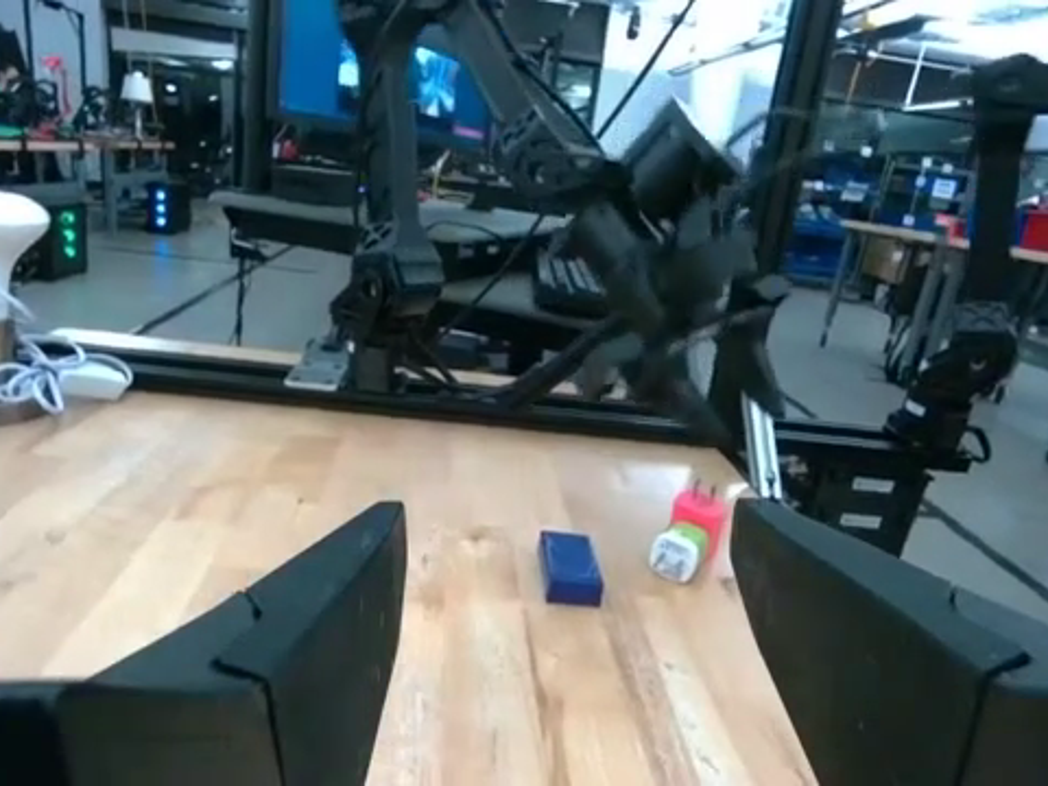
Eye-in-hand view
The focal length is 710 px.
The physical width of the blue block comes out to 1.4 inches.
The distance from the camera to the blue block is 17.4 inches.
